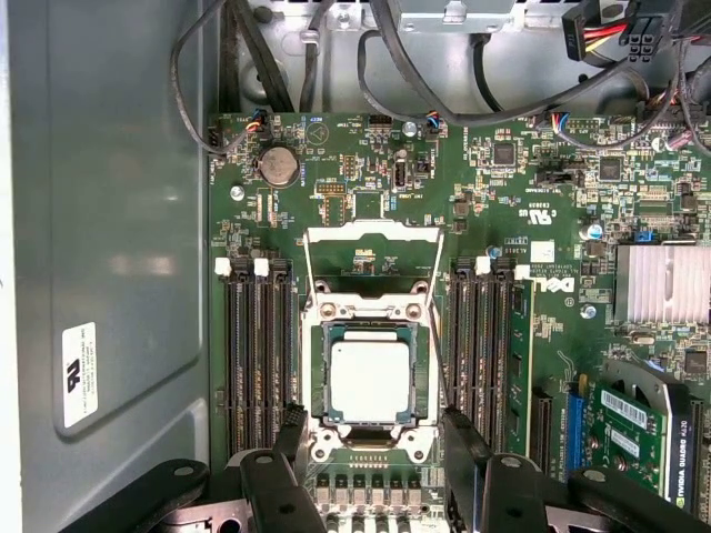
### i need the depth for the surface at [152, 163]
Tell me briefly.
The depth of the surface at [152, 163] is 18.7 centimeters.

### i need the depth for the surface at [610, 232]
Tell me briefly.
The depth of the surface at [610, 232] is 24.4 centimeters.

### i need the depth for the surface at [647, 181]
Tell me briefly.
The depth of the surface at [647, 181] is 24.2 centimeters.

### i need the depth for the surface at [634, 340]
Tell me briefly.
The depth of the surface at [634, 340] is 24.4 centimeters.

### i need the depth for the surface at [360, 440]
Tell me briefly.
The depth of the surface at [360, 440] is 24.9 centimeters.

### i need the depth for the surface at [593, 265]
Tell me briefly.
The depth of the surface at [593, 265] is 24.4 centimeters.

